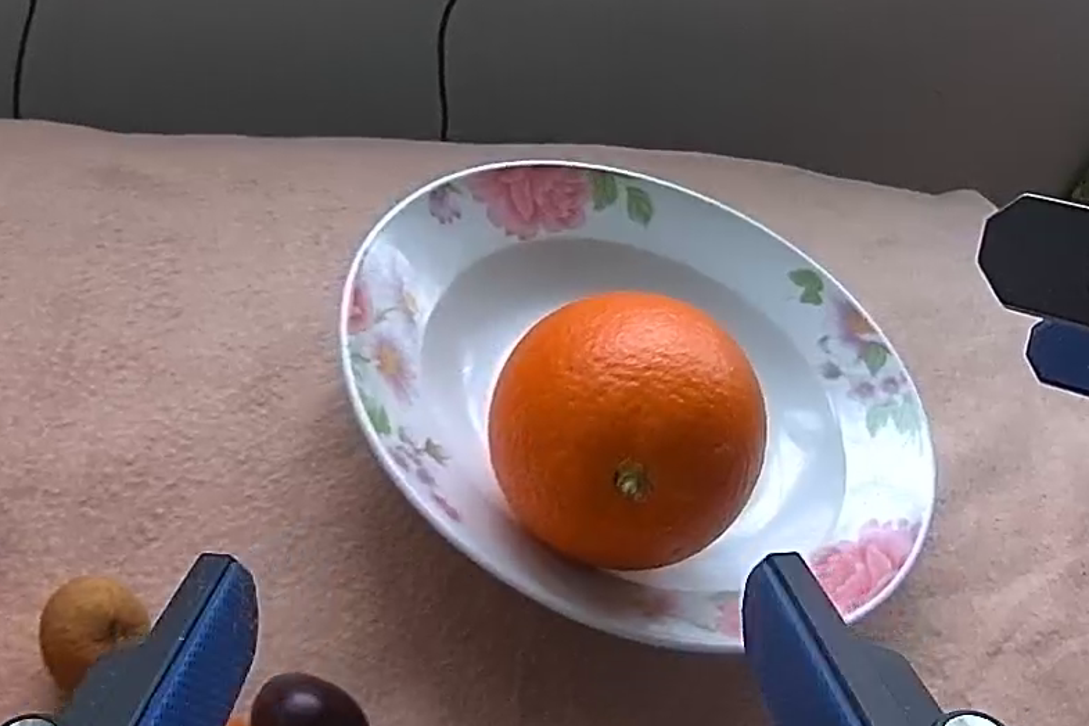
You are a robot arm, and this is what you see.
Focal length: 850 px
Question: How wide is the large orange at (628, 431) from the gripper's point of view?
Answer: 6.1 centimetres.

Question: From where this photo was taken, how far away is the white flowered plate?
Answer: 26.4 centimetres.

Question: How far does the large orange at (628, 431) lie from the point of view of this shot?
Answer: 16.7 centimetres.

